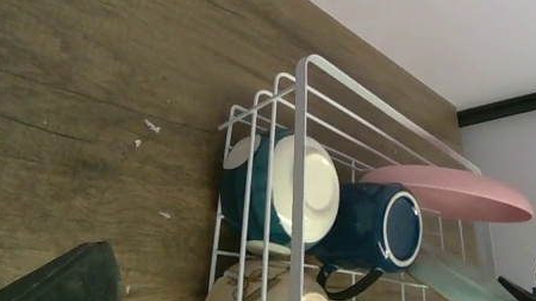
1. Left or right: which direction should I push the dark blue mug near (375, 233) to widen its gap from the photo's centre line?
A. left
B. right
B.
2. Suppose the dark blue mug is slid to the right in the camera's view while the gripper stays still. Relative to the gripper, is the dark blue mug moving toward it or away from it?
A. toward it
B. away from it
B.
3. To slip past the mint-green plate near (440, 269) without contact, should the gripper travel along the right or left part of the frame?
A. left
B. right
A.
